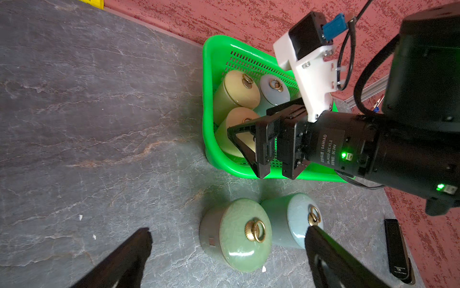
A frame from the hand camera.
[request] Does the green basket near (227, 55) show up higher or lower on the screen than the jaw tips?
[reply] Higher
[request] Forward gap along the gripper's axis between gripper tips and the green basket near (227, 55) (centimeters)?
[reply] 31.8 centimeters
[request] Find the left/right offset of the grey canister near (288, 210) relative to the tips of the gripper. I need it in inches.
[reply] Right by 3.7 inches
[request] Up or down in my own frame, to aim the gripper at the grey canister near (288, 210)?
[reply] Down
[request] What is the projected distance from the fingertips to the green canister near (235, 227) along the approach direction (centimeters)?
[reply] 7.0 centimeters
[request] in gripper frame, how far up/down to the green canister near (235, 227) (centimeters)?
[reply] Down by 8.7 centimeters
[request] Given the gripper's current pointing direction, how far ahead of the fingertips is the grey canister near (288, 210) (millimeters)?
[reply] 119 millimeters
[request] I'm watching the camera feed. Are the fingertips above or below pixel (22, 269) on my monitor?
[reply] Above
